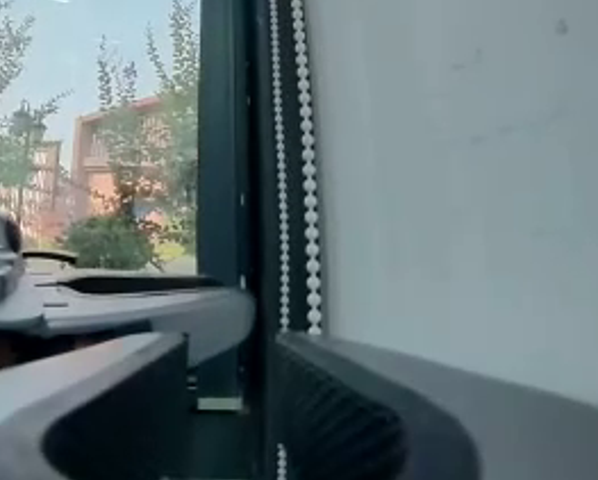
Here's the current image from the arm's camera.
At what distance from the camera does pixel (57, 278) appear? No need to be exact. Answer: 148 mm
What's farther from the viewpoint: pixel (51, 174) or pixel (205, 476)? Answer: pixel (51, 174)
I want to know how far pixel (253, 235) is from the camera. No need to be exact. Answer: 258 mm
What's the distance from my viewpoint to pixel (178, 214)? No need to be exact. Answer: 460 mm
